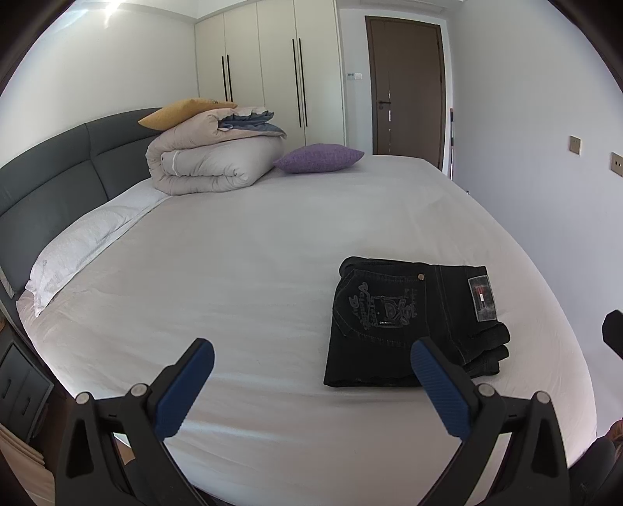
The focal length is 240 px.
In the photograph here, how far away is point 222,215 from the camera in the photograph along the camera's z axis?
778 mm

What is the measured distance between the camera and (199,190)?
107.5cm

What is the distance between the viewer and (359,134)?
276.2 cm

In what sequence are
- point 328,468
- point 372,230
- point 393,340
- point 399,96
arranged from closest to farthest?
1. point 328,468
2. point 393,340
3. point 372,230
4. point 399,96

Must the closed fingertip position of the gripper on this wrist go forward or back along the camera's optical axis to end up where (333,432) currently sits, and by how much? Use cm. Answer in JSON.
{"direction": "forward", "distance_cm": 8.6}

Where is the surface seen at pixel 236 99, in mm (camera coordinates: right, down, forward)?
(-937, -2113, 2340)

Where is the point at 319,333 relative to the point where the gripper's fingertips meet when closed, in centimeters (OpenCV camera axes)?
(1.0, 5.8, 20.6)

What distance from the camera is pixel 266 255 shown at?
529 mm

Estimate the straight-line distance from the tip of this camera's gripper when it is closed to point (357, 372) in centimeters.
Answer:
16.2

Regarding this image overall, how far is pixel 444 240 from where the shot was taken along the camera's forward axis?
19.60 inches

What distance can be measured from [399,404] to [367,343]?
87 millimetres

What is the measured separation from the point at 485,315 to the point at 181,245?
72.8 cm

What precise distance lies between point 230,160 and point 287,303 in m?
0.836

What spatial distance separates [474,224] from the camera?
1.784ft

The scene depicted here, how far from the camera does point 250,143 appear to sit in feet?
3.379

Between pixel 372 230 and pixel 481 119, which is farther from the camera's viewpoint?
pixel 481 119

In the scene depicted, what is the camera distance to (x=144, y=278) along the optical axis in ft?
1.638

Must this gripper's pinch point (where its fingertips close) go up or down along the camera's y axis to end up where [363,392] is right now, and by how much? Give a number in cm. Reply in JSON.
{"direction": "down", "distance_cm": 11.0}

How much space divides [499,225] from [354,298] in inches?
21.09

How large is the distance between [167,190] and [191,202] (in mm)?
299

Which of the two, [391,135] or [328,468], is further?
[391,135]

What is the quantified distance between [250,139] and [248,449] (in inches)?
47.71

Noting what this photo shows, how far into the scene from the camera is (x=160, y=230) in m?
0.753

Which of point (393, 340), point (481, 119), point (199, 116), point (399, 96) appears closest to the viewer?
point (393, 340)

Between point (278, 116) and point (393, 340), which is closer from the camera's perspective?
point (393, 340)

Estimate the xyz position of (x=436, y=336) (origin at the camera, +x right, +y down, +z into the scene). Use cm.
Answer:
(16.4, 8.8, 27.8)

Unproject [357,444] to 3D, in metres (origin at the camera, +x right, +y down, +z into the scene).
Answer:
(0.047, 0.185, 0.201)
